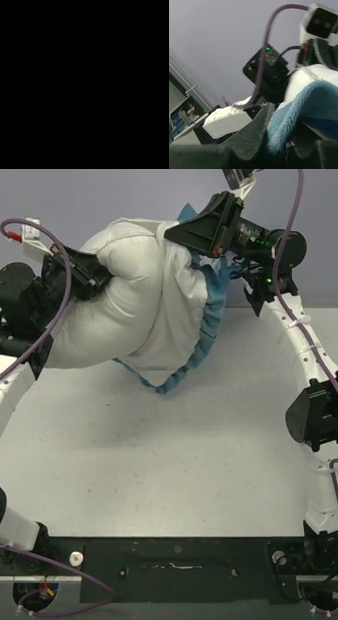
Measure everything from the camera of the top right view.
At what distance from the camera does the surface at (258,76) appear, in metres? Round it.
about 0.37 metres

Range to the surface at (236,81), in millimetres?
about 903 millimetres

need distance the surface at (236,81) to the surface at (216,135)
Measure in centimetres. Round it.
about 36 centimetres

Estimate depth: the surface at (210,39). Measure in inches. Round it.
about 33 inches

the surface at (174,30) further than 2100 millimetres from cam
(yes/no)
no

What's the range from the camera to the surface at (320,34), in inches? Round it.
about 13 inches

